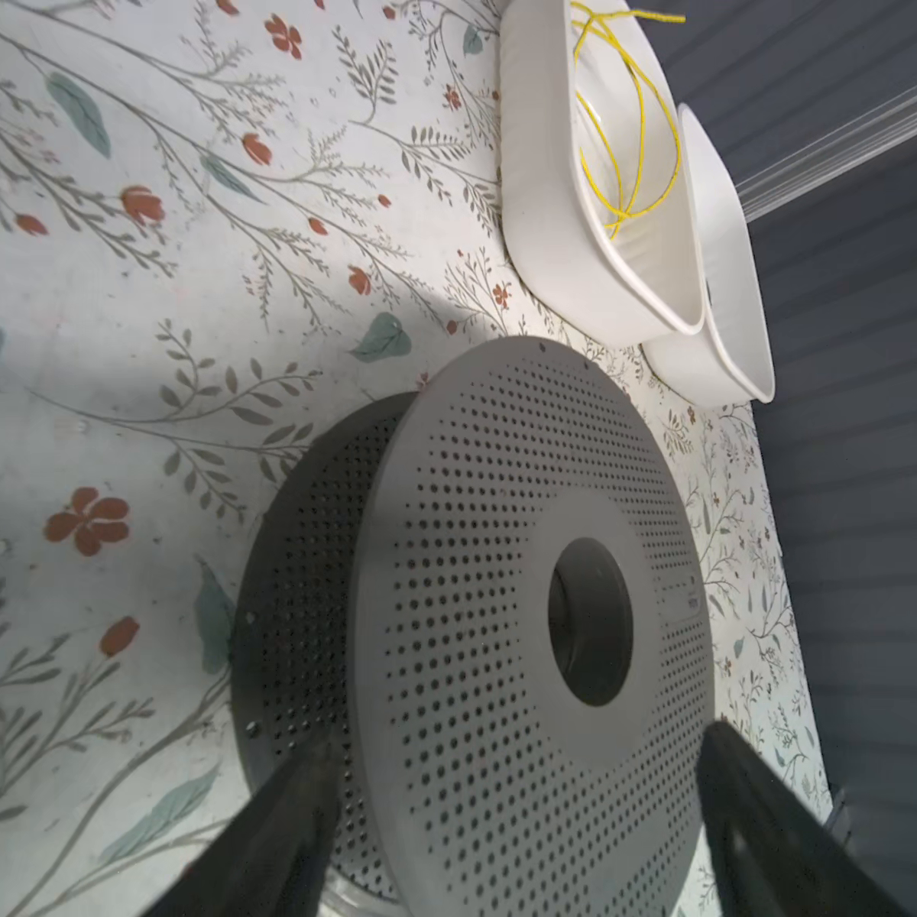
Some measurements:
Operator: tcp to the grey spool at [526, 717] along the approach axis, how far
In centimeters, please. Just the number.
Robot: 4.0
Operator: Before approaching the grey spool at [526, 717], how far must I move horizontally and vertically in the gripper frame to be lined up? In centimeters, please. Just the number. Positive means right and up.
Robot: 0.3, -4.1
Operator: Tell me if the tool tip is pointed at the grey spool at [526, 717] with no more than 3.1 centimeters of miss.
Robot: no
